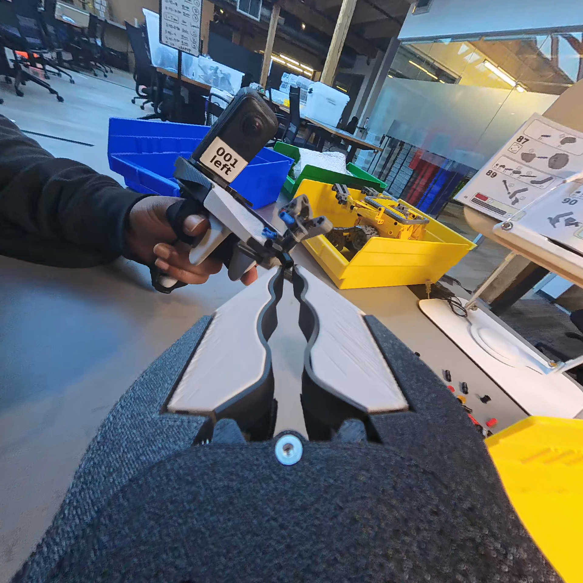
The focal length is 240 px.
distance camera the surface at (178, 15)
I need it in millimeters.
Around 1577mm.

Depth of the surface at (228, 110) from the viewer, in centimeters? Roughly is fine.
Depth: 22cm.

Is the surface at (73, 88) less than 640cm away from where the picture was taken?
yes

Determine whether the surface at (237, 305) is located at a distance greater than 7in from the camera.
no

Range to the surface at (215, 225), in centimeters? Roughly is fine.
About 18cm.

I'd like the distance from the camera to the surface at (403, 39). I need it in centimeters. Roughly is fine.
Depth: 471cm.

